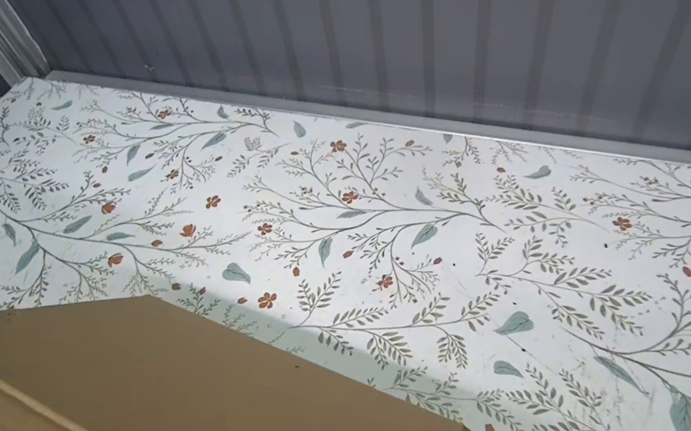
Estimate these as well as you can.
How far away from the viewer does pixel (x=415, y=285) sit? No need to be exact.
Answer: 43cm
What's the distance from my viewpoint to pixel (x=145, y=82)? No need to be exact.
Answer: 73cm
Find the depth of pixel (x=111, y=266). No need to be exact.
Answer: 50cm
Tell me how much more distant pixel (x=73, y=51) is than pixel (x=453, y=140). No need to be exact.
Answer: 23cm
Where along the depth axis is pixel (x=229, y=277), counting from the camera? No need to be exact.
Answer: 47cm
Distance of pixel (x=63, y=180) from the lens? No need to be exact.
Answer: 60cm
